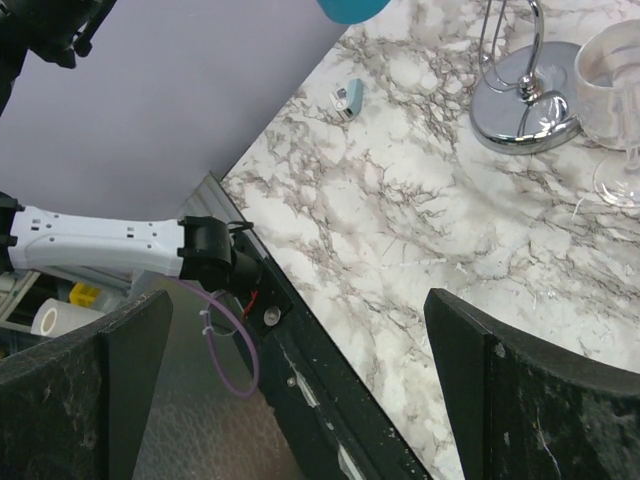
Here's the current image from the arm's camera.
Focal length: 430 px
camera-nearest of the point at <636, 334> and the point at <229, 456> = point at <636, 334>
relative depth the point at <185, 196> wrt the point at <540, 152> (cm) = 38.3
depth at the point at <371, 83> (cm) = 69.9
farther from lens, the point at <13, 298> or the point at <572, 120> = point at <13, 298>
